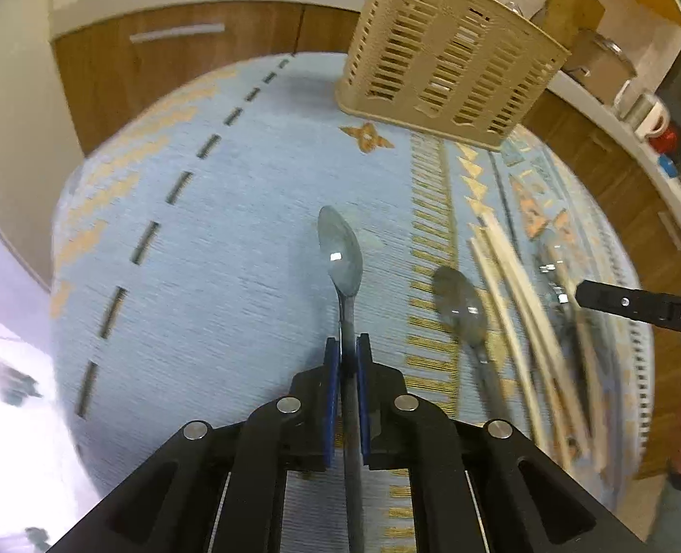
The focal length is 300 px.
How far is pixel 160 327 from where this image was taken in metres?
0.118

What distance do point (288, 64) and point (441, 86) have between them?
0.552 ft

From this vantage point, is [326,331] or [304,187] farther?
[304,187]

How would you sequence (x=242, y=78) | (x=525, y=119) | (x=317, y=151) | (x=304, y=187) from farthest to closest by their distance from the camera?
(x=525, y=119), (x=242, y=78), (x=317, y=151), (x=304, y=187)

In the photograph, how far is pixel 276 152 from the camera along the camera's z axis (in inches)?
7.37

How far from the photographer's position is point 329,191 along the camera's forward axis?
181 millimetres

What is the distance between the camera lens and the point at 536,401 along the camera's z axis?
0.144 metres

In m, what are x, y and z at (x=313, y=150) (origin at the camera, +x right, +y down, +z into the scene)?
(-0.019, -0.088, 0.197)

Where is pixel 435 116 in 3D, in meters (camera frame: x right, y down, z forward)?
(0.085, -0.146, 0.235)

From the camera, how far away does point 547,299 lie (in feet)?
0.616

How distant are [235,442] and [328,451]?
2.6cm

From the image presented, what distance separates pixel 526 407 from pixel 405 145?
215 mm

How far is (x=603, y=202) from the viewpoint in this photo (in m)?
0.734

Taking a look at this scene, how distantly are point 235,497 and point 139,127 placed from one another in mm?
244

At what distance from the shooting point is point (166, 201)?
0.489 feet

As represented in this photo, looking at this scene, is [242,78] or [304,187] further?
[242,78]

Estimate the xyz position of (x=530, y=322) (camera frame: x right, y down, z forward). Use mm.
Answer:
(125, 31, 168)

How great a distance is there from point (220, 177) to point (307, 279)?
0.086 metres

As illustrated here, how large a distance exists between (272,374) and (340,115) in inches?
8.25

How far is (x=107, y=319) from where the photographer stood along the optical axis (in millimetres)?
111

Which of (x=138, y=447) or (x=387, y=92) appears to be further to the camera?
(x=387, y=92)

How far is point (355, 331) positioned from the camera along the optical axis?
0.141 meters

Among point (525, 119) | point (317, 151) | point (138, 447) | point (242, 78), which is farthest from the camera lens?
point (525, 119)
